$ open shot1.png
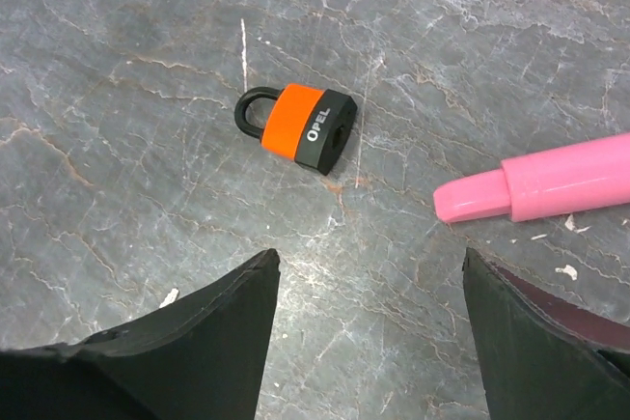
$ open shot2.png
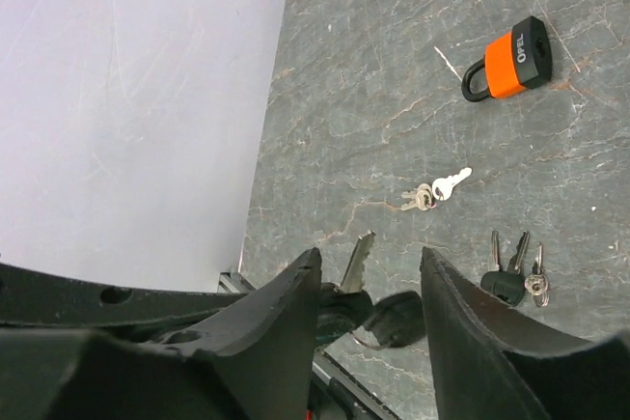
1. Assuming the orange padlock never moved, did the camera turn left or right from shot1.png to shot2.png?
Left
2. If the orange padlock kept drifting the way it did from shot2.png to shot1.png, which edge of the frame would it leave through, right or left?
Left
